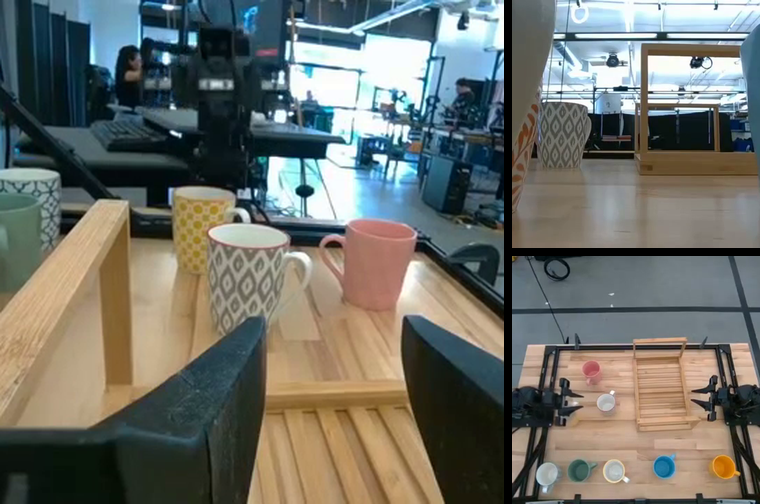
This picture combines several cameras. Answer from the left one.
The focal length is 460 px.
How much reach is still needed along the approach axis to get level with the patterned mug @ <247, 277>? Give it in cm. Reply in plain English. Roughly 31.2 cm.
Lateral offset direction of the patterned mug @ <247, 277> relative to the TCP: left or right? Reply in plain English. Going by the photo, left.
